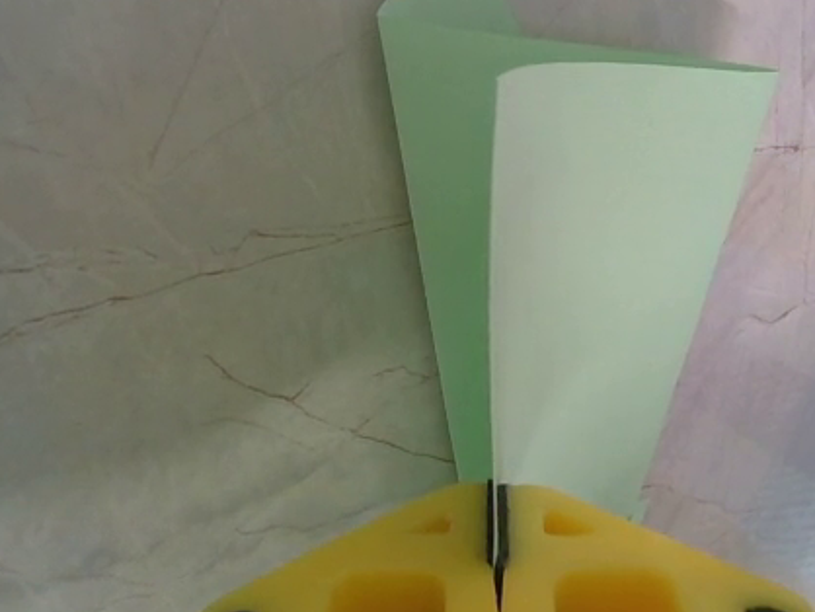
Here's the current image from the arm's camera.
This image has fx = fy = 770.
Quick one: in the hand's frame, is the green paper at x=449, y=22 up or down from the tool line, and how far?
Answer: Move 5.3cm up.
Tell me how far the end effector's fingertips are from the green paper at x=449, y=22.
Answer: About 6.5cm straight-line.
